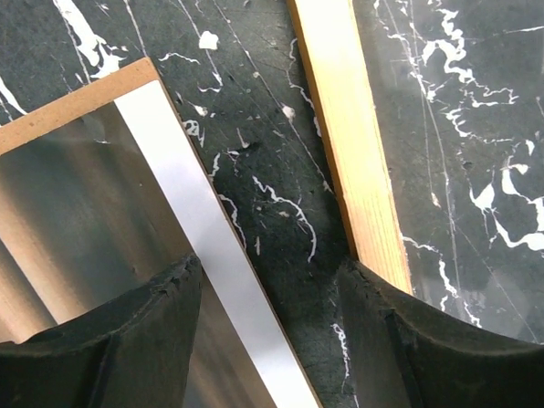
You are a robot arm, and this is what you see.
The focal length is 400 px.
Along the approach vector, what's the offset from the TCP to the brown backing board at pixel (320, 10) in metres?

Roughly 0.050m.

does the gripper's pointing line pass within 0.043m of the brown backing board at pixel (320, 10)

no

